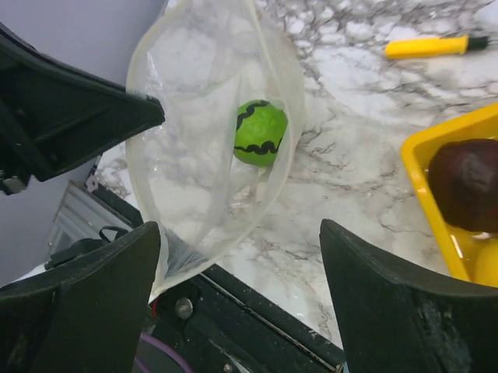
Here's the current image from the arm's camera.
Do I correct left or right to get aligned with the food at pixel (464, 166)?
Pretty sure it's right.
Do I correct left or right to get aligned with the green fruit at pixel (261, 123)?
Pretty sure it's right.
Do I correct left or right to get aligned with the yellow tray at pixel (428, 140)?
Pretty sure it's right.
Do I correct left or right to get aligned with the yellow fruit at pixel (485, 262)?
Pretty sure it's right.
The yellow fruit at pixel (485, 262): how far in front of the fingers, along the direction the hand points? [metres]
0.037 m forward.
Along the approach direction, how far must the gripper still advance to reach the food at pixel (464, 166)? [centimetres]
9.6 cm or so.
